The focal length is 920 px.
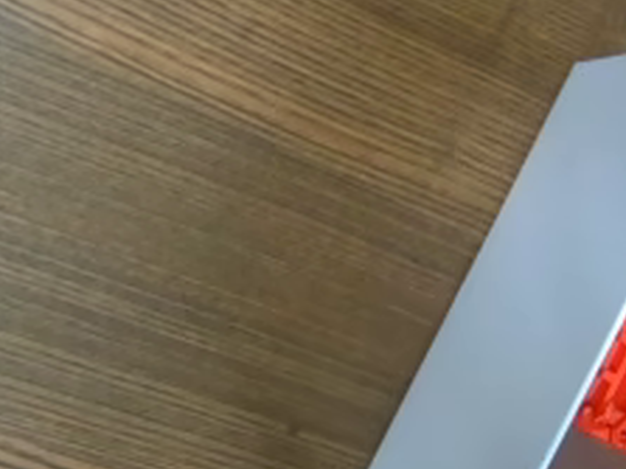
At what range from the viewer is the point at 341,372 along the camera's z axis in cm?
30.0

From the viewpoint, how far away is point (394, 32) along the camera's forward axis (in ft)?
0.96

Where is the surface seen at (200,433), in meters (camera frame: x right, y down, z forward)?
(-0.036, 0.064, 0.292)

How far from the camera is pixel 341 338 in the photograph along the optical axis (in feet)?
0.98

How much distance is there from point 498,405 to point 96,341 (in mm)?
123

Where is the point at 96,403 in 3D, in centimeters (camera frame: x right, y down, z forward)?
(-6.8, 5.3, 28.4)

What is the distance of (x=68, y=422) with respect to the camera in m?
0.28

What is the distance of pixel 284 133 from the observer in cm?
28.9

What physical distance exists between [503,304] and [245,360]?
0.272 feet

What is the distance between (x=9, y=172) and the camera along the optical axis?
272 mm

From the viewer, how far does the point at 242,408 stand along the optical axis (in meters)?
0.29

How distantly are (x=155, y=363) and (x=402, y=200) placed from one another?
95 millimetres

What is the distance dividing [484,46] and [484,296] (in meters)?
0.08

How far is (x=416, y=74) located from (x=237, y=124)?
6.1 centimetres

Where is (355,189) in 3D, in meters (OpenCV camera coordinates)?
(0.013, -0.014, 0.295)

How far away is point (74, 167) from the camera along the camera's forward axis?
0.904 ft

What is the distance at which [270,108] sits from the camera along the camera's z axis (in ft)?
0.94

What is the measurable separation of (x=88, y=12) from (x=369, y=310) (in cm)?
12.8
